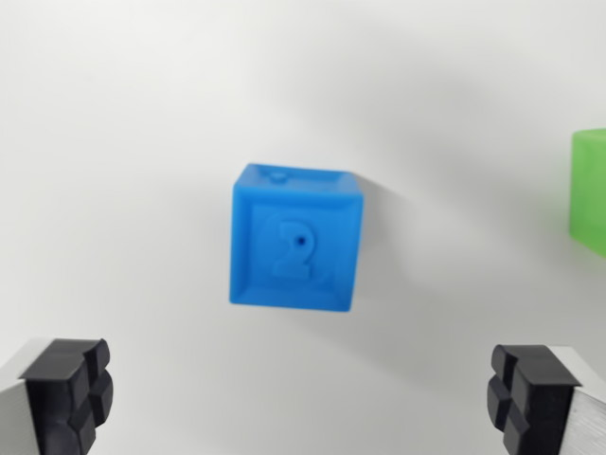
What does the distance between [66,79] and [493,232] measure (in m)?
0.23

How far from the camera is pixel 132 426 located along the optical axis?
284 millimetres

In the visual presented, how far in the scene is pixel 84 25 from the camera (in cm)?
22.3

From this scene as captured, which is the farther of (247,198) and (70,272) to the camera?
(70,272)

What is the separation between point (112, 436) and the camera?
0.937 ft

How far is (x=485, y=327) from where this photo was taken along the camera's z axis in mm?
266

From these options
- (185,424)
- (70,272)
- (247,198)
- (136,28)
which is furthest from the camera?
(185,424)

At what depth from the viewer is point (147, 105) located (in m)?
0.23

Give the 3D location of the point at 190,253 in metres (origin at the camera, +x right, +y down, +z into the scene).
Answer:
(-0.063, 0.013, 0.254)

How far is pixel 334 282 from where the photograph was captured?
0.20 m

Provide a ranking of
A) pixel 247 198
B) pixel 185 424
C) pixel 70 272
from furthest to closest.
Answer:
1. pixel 185 424
2. pixel 70 272
3. pixel 247 198

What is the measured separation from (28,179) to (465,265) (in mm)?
229

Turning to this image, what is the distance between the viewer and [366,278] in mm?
258

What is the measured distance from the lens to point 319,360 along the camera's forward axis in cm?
27.2

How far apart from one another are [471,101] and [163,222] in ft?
0.54

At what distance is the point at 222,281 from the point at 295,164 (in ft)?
0.24

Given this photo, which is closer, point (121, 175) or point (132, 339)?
point (121, 175)

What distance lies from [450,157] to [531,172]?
4.2 cm

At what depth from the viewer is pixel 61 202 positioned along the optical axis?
0.25m

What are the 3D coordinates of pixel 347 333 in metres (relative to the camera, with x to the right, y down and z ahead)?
(0.021, 0.058, 0.267)

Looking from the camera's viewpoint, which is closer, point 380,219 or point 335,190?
point 335,190

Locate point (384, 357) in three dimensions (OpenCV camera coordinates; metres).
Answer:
(0.042, 0.073, 0.271)

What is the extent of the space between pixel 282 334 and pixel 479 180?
0.13 metres
